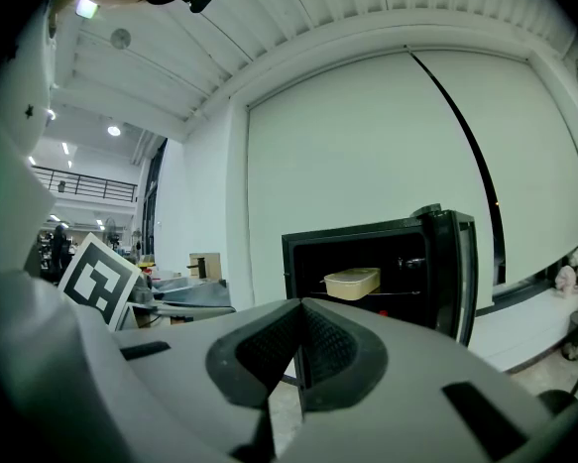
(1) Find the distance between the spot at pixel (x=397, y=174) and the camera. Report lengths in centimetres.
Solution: 73.3
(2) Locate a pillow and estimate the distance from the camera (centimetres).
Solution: No pillow visible
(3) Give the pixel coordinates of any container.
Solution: (x=352, y=283)
